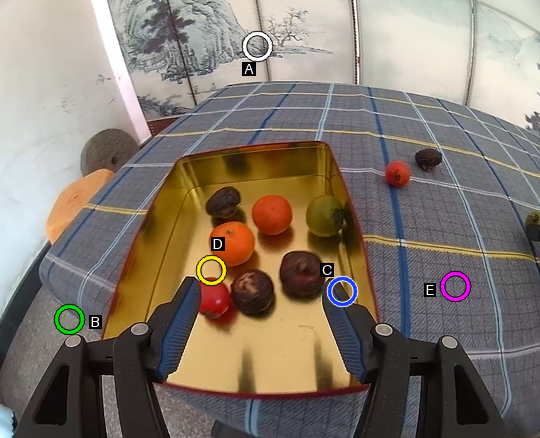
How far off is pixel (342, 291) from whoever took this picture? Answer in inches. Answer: 3.9 inches
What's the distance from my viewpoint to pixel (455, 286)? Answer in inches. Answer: 6.4 inches
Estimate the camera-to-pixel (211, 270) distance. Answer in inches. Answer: 8.4 inches
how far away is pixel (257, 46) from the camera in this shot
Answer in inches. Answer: 38.9 inches
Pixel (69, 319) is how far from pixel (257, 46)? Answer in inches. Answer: 65.2 inches
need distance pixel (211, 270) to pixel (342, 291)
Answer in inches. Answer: 5.6 inches
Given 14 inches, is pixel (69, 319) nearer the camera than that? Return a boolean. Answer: false
